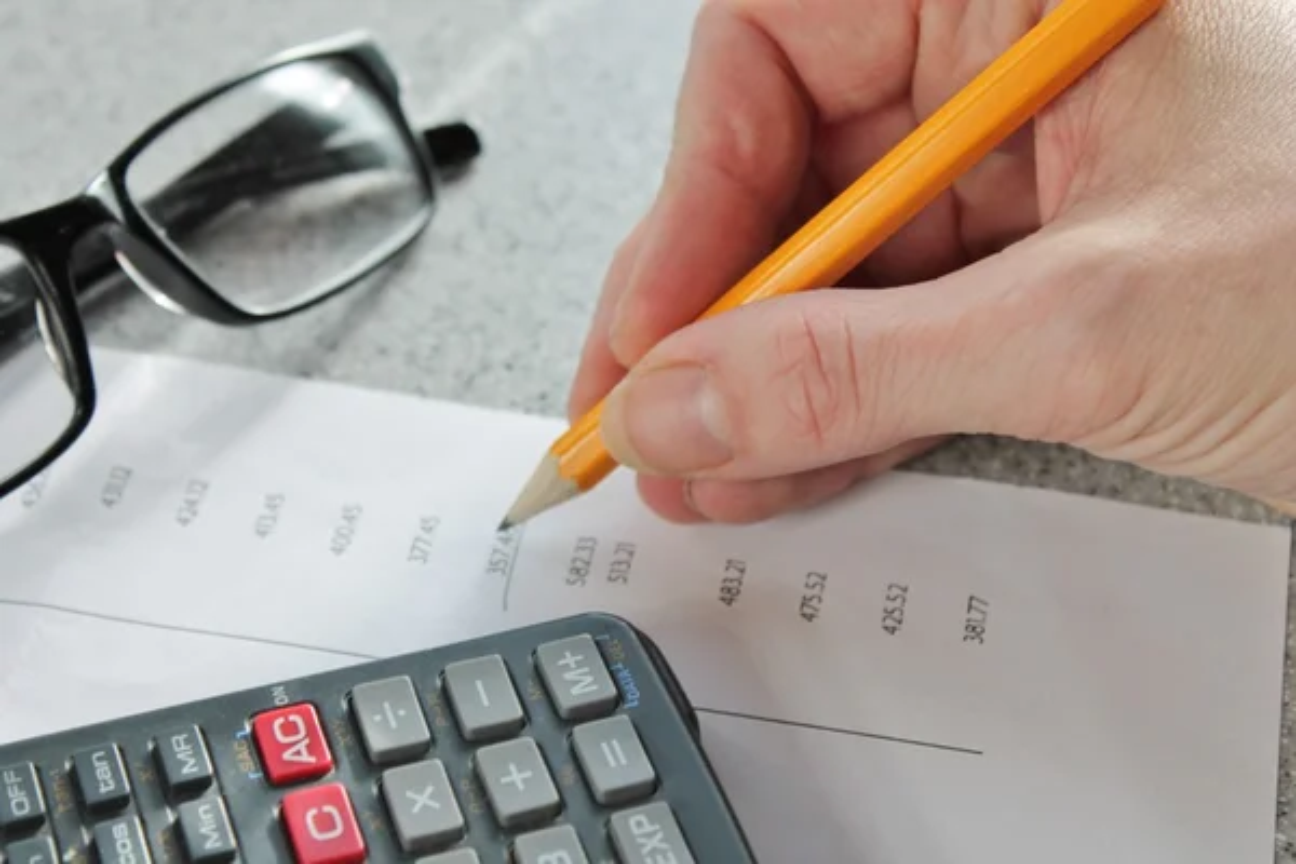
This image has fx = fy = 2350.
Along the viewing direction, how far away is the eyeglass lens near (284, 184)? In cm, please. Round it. The eyeglass lens near (284, 184) is at a depth of 40 centimeters.
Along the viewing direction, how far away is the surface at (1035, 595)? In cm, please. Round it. The surface at (1035, 595) is at a depth of 33 centimeters.
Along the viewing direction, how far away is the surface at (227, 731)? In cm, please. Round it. The surface at (227, 731) is at a depth of 29 centimeters.
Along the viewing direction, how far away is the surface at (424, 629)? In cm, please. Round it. The surface at (424, 629) is at a depth of 33 centimeters.
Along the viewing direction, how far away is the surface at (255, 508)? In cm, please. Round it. The surface at (255, 508) is at a depth of 34 centimeters.
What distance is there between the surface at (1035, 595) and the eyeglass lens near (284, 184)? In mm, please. The vector from the surface at (1035, 595) to the eyeglass lens near (284, 184) has a length of 150 millimeters.
